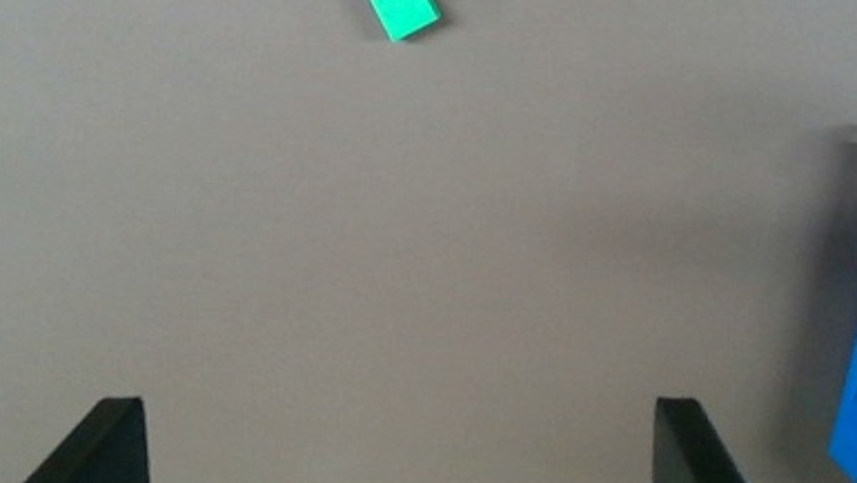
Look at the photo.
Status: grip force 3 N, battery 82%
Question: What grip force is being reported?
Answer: The reported grip force is 3 N.

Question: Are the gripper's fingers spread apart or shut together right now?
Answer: Open, spread wide apart

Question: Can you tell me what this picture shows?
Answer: Two dark gripper fingers reach over a mostly bare greyish surface, with part of a green block at the top edge and part of a bright blue object at the lower right.

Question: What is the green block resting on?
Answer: A plain greyish surface

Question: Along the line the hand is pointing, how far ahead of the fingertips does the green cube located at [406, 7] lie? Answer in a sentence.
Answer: I'd say 43.0 centimetres.

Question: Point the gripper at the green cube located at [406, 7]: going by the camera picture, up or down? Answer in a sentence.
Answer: That's a move up.

